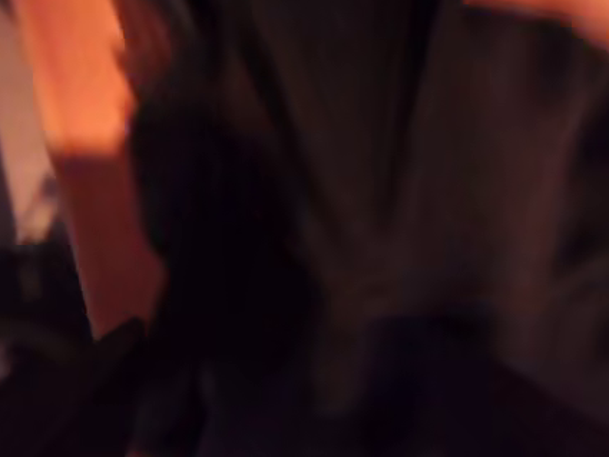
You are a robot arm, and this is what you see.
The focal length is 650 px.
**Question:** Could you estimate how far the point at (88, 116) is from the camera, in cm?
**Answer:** 26.3

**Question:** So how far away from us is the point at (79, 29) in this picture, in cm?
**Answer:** 27.1

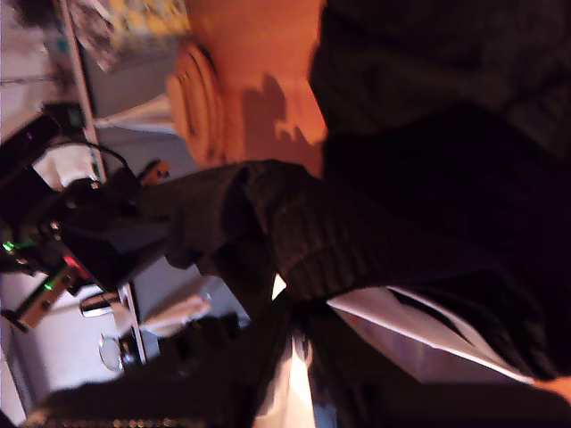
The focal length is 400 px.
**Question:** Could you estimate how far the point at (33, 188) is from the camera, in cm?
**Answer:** 32.5

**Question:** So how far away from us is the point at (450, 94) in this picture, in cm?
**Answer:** 25.1

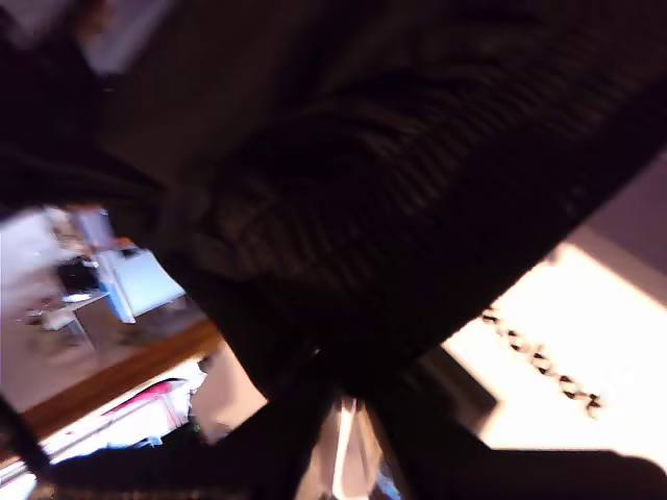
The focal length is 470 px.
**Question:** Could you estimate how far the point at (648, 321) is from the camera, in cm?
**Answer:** 21.1

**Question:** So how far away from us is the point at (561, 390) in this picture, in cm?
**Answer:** 25.9

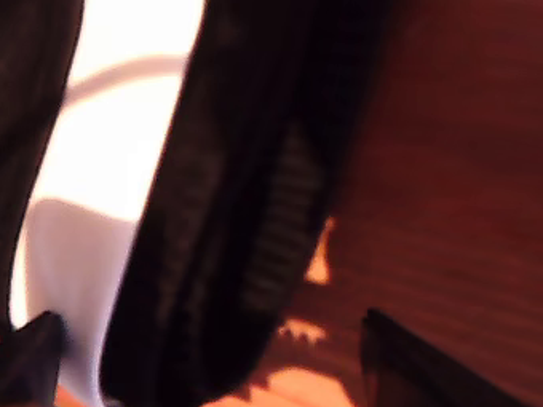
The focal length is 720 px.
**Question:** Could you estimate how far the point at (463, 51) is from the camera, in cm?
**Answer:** 14.3

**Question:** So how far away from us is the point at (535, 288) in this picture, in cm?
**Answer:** 14.7

